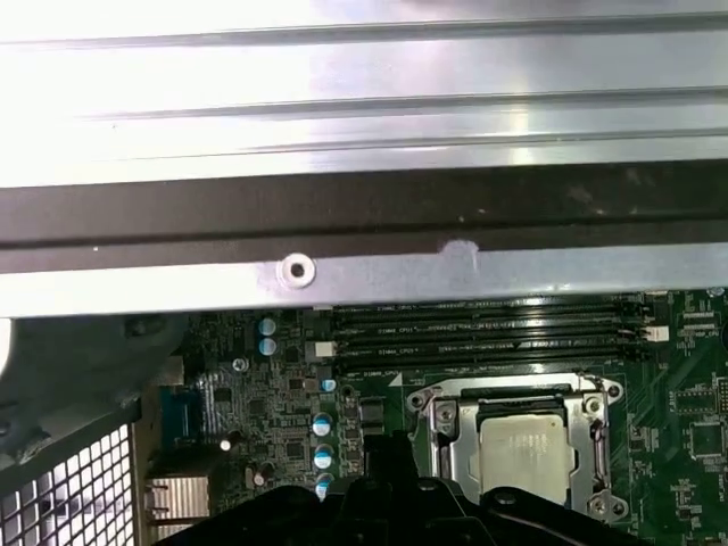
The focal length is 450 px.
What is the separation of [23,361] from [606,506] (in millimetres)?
234

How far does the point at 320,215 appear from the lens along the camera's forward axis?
6.3cm

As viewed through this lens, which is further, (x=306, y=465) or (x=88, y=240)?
(x=306, y=465)

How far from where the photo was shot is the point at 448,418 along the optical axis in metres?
0.206

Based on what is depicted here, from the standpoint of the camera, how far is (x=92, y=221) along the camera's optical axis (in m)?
0.062

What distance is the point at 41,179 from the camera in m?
0.062

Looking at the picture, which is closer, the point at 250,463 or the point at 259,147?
the point at 259,147

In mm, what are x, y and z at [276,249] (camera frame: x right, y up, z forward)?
(-12, 4, 63)

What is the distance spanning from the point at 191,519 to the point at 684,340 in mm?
237

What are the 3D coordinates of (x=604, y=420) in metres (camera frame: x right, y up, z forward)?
(0.113, -0.066, 0.208)

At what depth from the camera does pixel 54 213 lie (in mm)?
62

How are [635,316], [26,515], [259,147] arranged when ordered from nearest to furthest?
[259,147]
[26,515]
[635,316]

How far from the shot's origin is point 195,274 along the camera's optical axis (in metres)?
0.063

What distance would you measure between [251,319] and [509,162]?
169mm

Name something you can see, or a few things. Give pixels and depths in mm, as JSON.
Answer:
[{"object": "computer case", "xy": [364, 216], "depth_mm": 63}, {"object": "cpu", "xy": [520, 455], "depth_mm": 204}]

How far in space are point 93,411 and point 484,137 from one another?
12.7cm

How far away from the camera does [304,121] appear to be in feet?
0.203

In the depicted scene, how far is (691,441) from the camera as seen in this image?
214mm
